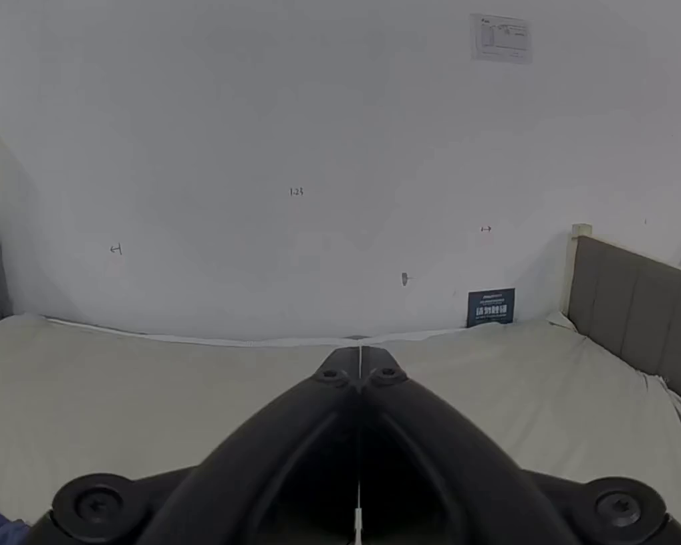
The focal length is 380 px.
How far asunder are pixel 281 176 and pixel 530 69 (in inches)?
35.58

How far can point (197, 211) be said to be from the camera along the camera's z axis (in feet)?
3.781

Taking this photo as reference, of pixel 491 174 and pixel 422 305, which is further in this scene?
pixel 422 305

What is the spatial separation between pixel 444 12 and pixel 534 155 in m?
0.564

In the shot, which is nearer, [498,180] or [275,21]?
[275,21]

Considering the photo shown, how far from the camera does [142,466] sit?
0.623 metres

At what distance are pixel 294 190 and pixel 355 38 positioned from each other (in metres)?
0.511

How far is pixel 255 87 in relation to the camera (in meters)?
1.044

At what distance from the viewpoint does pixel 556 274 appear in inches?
48.48

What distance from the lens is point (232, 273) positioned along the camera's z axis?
47.56 inches

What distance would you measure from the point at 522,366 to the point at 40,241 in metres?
1.697

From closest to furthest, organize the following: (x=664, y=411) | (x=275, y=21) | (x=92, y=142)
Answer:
(x=664, y=411) → (x=275, y=21) → (x=92, y=142)

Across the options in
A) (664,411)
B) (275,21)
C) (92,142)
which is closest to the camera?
(664,411)

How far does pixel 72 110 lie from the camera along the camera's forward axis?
1.049m

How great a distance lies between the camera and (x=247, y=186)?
3.714ft

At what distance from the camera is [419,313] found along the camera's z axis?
125.4 centimetres

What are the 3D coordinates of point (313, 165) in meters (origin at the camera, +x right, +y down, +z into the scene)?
(-0.085, -0.321, 1.115)

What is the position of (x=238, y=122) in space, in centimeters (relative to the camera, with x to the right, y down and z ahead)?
(-31.9, -45.0, 107.4)

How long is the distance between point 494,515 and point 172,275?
1.300 m

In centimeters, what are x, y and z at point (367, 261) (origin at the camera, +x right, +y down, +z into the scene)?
(8.6, -3.3, 120.2)

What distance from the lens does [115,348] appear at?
3.403ft

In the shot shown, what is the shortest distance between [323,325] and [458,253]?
1.641 ft

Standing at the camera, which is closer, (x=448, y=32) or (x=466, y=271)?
(x=448, y=32)
